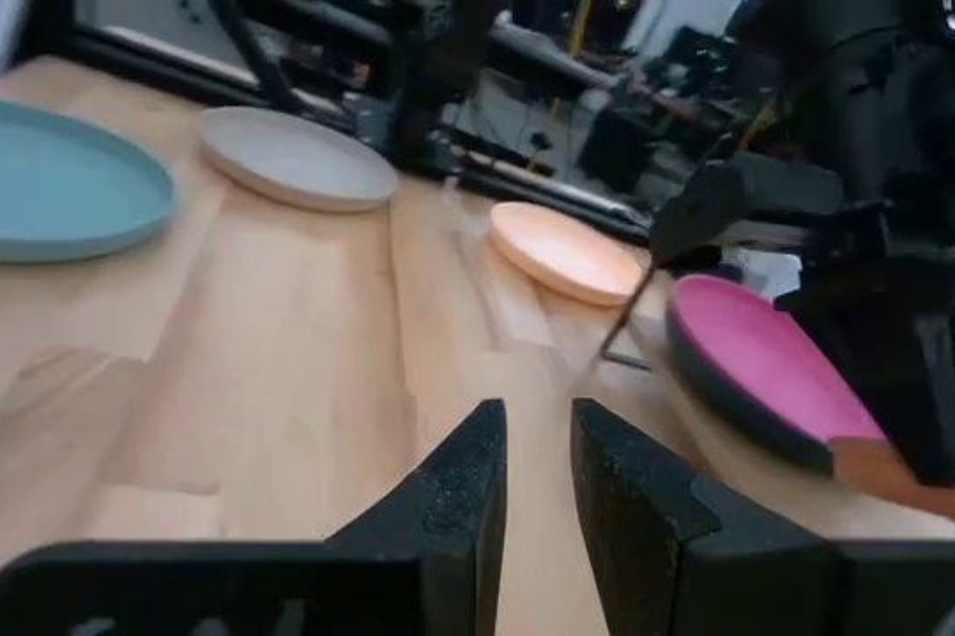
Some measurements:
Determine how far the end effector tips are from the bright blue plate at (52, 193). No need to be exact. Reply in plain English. 0.40 m in a straight line.
